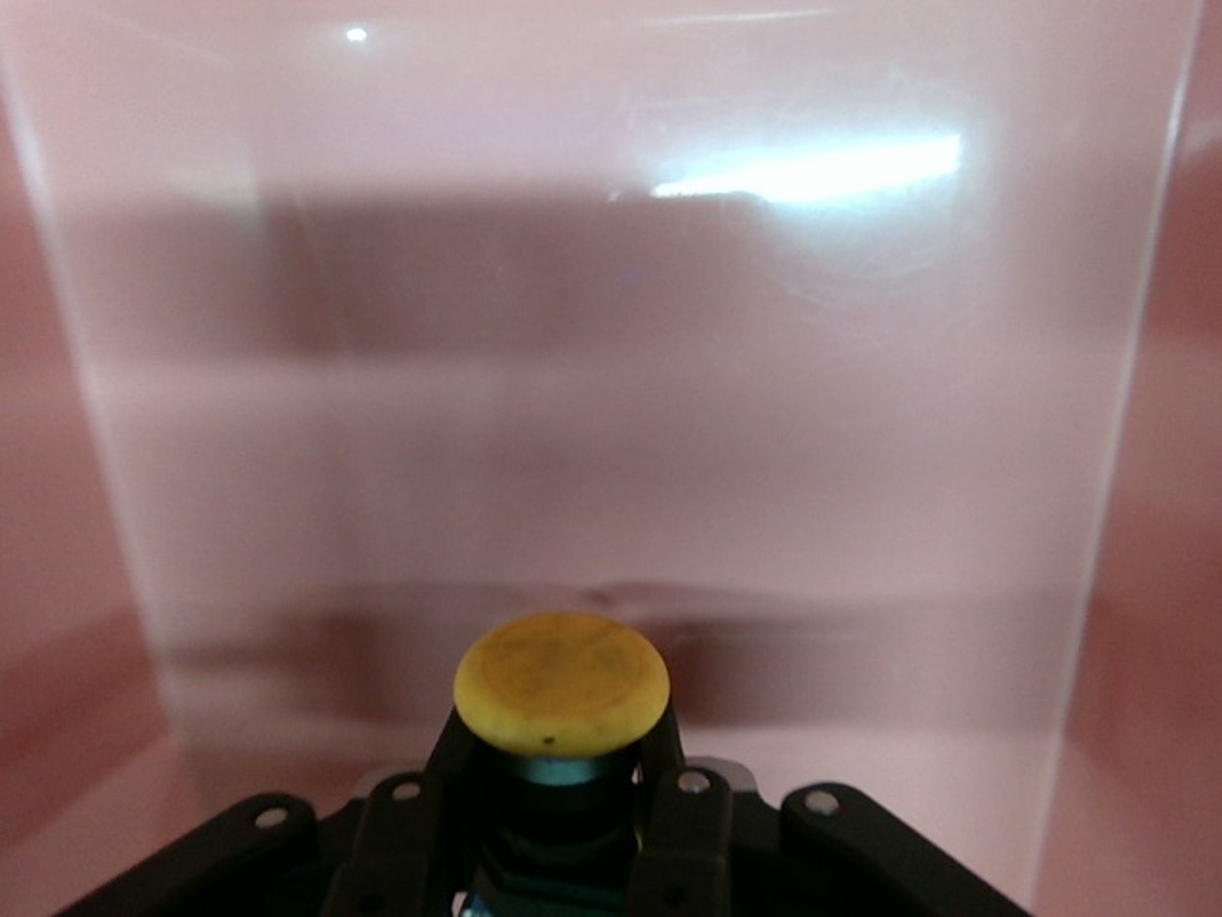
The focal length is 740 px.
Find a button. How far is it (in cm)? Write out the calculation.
Position in the image: (564, 684)
Opposite edges: (453, 685), (669, 685)
Size in pixels = 669 - 453 = 216 px
Actual size ≈ 4.0 cm
Depth = focal length × actual size / size in pixels = 740 × 4.0 / 216 = 13.7 cm
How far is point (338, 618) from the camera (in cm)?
17.6
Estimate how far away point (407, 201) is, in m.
0.143
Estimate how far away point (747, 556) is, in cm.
16.3
